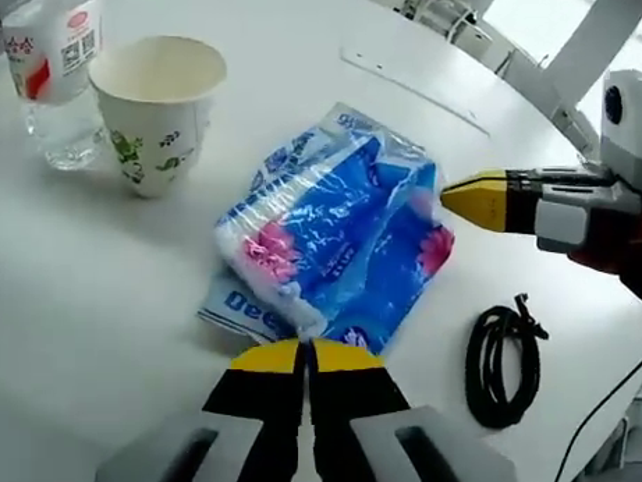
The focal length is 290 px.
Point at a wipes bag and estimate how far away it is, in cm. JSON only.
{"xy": [336, 241], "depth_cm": 14.0}
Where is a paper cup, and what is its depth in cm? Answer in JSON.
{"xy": [156, 84], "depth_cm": 14.5}
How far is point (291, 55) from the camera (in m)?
0.32
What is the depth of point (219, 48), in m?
0.28
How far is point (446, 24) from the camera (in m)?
2.45
